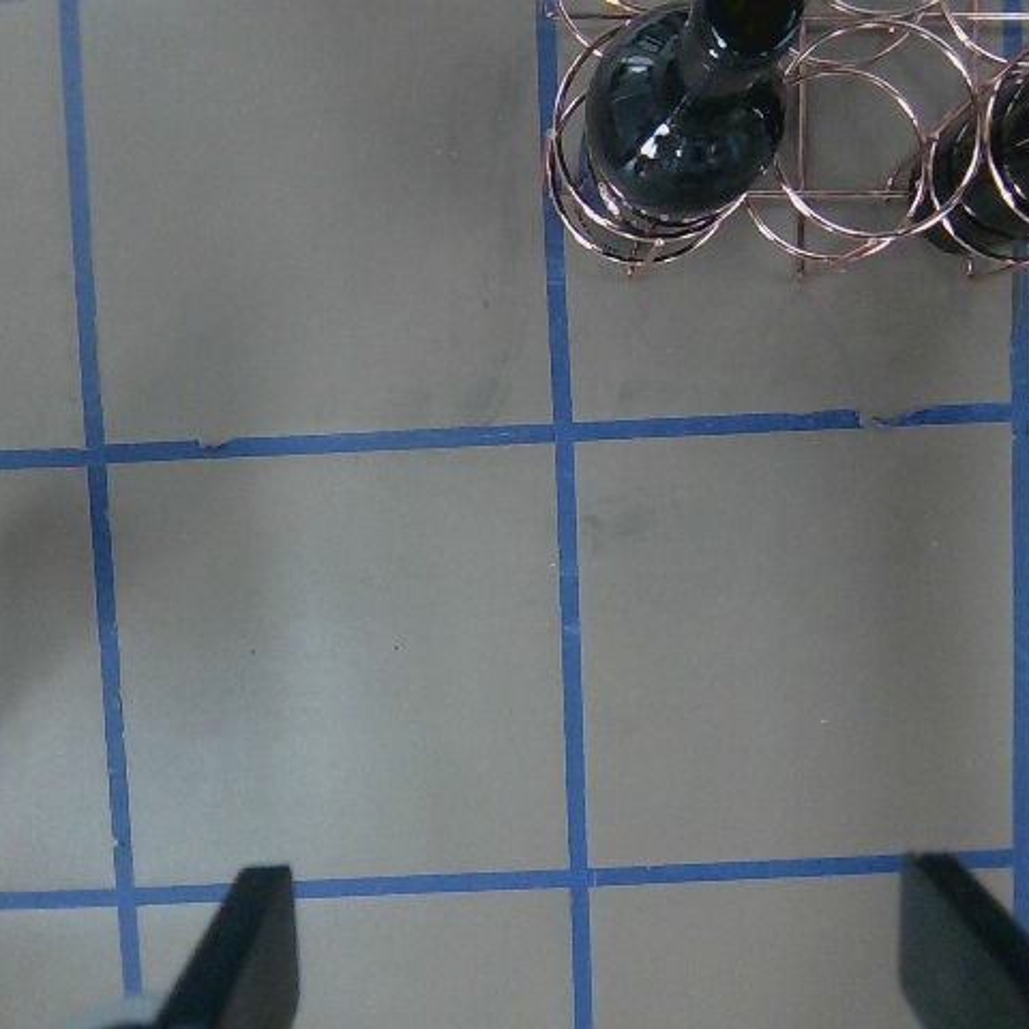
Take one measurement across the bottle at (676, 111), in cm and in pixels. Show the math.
Real span: about 6.9 cm
Edge pixels: (585, 104), (784, 120)
Span in the image = sqrt((784 - 585)^2 + (120 - 104)^2) = 200 px
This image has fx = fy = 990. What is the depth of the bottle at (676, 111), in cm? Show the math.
Distance from the camera = focal length * real span / span in the image = 990 * 6.9 / 200 = 34.2 cm
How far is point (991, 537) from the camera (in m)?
0.517
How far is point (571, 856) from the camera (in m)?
0.531
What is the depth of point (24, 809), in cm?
52.9
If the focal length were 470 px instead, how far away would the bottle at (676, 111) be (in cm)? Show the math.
Distance from the camera = focal length * real span / span in the image = 470 * 6.9 / 200 = 16.2 cm
